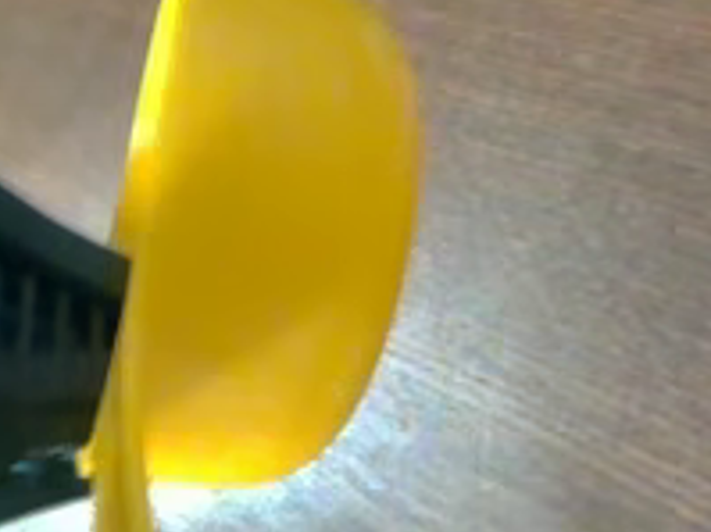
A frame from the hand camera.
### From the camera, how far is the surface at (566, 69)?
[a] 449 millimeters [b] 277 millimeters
[b]

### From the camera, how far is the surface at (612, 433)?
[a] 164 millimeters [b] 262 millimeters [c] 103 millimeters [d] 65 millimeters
[b]

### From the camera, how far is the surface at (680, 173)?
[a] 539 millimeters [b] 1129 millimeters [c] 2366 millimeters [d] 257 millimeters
[d]

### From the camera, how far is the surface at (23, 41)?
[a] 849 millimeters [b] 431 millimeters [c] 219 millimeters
[b]

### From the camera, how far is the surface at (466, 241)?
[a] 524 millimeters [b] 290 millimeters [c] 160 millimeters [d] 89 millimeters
[b]

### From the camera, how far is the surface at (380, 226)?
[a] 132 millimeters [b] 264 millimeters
[a]

